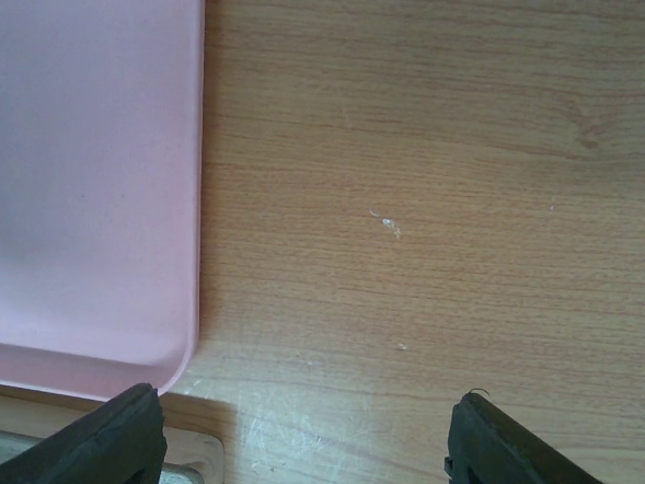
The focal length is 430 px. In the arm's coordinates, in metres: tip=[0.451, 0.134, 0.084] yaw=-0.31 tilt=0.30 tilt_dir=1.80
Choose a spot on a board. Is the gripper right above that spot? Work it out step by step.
Board: pixel (189, 465)
Where the gripper would land: (340, 316)
Offset right in the image ~ -0.055 m
Offset up in the image ~ -0.058 m
Image right, in the arm's axes = (cos(yaw), sin(yaw)) = (cos(-0.31), sin(-0.31)) = (0.952, -0.305)
Image up, in the arm's axes = (-sin(yaw), cos(yaw)) = (0.305, 0.952)
Move = offset right * image right + offset up * image up = -0.055 * (0.952, -0.305) + (-0.058) * (0.305, 0.952) = (-0.070, -0.038) m
Goal = tip + move = (0.451, 0.134) + (-0.070, -0.038) = (0.381, 0.096) m
Distance to move = sqrt((-0.070)**2 + (-0.038)**2) = 0.080 m
Lined up (within 0.02 m)? 0.080 >= 0.02, so no
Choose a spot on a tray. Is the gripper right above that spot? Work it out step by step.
Tray: pixel (75, 186)
Where the gripper would land: (340, 316)
Offset right in the image ~ -0.106 m
Offset up in the image ~ 0.048 m
Image right, in the arm's axes = (cos(yaw), sin(yaw)) = (cos(-0.31), sin(-0.31)) = (0.952, -0.305)
Image up, in the arm's axes = (-sin(yaw), cos(yaw)) = (0.305, 0.952)
Move = offset right * image right + offset up * image up = -0.106 * (0.952, -0.305) + 0.048 * (0.305, 0.952) = (-0.086, 0.078) m
Goal = tip + move = (0.451, 0.134) + (-0.086, 0.078) = (0.365, 0.212) m
Distance to move = sqrt((-0.086)**2 + 0.078**2) = 0.116 m
Lined up (within 0.02 m)? 0.116 >= 0.02, so no
